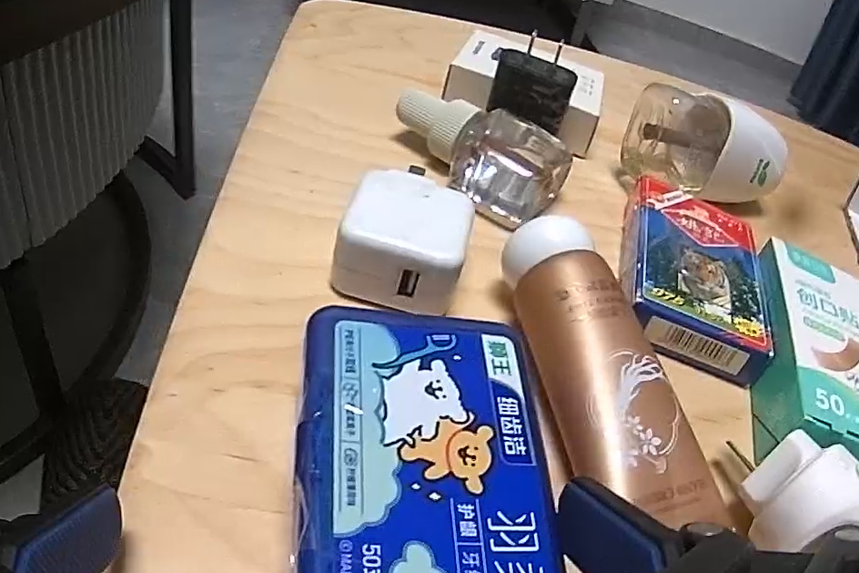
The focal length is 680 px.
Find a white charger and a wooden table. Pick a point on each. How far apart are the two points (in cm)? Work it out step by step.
White charger: at (404, 245), depth ≈ 20.0 cm
Wooden table: at (236, 277), depth ≈ 22.4 cm
Difference across the image ≈ 5.4 cm
Depth difference = 22.4 − 20.0 = 2.4 cm
Total distance = √(difference across the image² + depth difference²) = √(5.4² + 2.4²) = 5.9 cm
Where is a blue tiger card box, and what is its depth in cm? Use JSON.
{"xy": [695, 277], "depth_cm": 22.8}
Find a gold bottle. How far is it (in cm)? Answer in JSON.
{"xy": [609, 377], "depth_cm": 17.9}
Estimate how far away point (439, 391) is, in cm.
14.9
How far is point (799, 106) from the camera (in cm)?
143.6
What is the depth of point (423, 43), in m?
0.370
